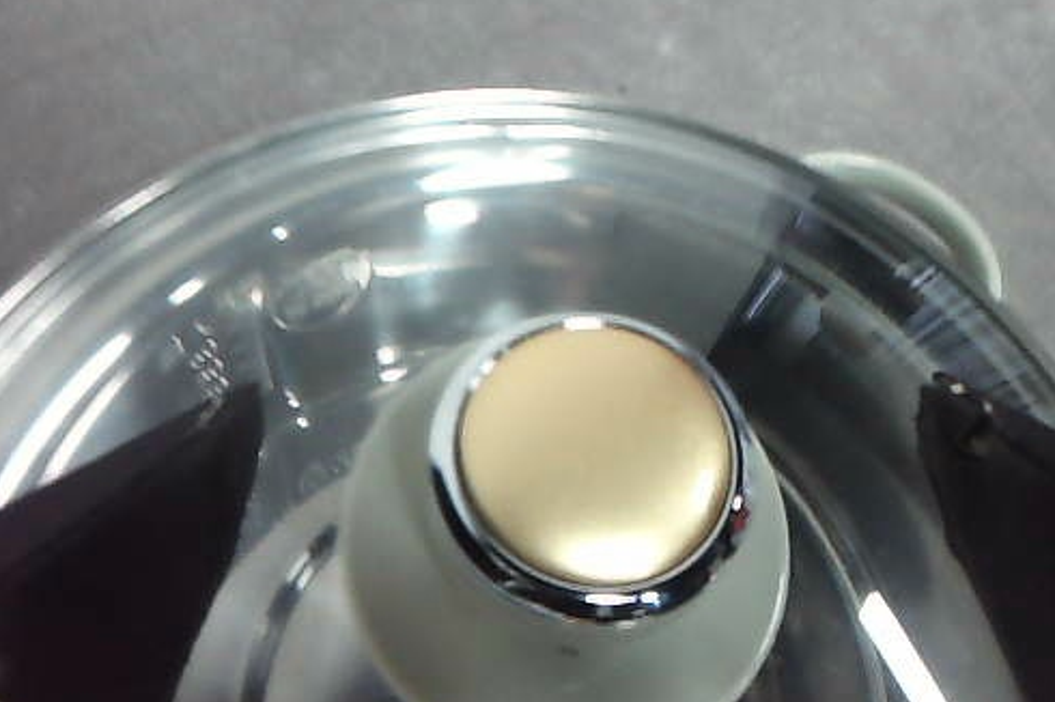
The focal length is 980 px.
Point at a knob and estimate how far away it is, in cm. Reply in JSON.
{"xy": [591, 481], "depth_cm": 14.2}
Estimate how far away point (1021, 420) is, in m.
0.12
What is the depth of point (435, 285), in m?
0.25
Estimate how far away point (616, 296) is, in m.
0.26
